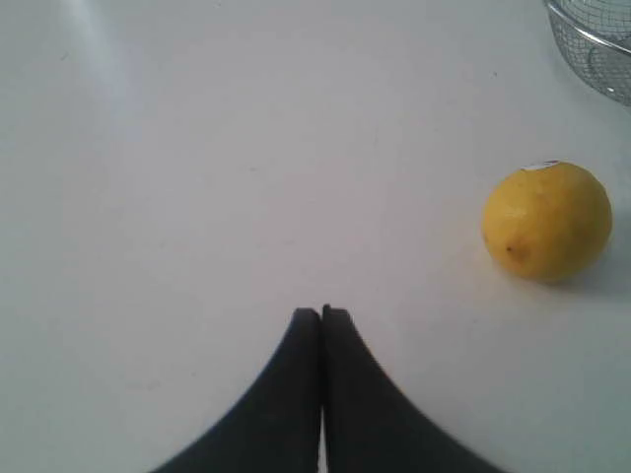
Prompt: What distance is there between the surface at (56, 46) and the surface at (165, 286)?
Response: 0.303 m

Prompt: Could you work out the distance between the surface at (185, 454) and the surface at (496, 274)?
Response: 0.224 m

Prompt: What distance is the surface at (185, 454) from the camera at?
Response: 0.063 m

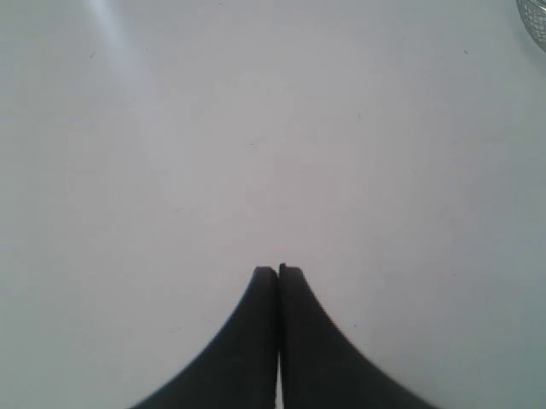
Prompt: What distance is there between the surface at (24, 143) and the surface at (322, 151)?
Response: 0.243 m

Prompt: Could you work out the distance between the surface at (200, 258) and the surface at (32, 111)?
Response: 0.238 m

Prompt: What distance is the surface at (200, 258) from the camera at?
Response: 0.254 m

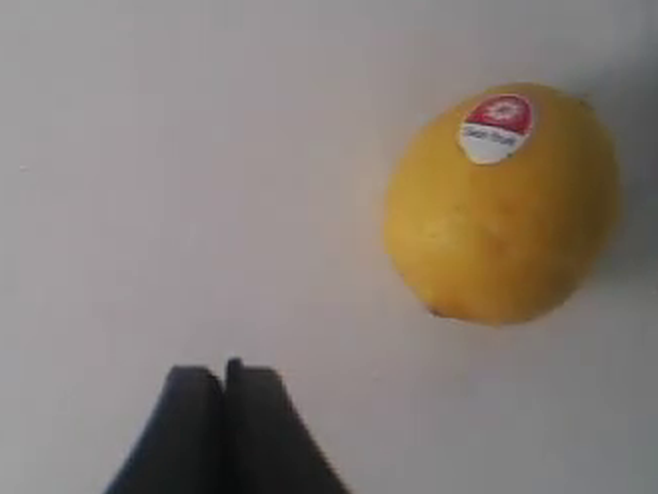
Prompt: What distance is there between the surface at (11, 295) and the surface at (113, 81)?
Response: 0.069 m

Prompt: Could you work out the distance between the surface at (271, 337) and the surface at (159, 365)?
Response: 0.033 m

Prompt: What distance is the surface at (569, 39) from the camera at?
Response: 0.302 m

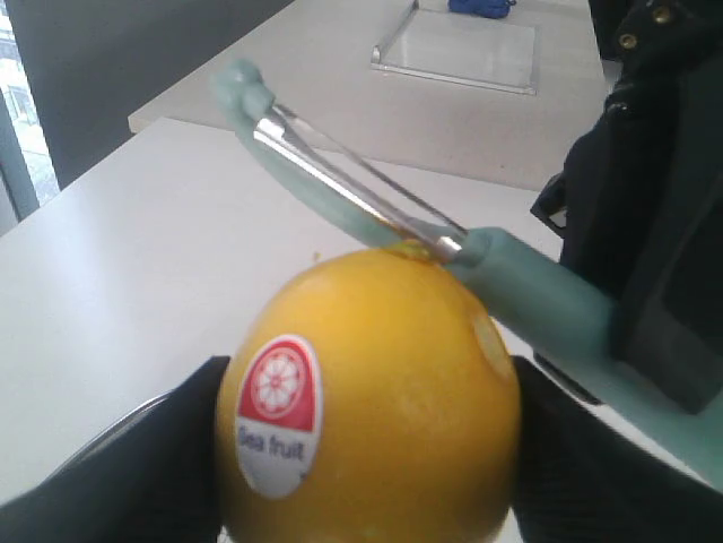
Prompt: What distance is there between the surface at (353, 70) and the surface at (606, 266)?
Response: 0.710 m

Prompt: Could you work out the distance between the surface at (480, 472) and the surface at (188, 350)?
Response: 0.317 m

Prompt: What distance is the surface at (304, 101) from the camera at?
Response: 0.715 m

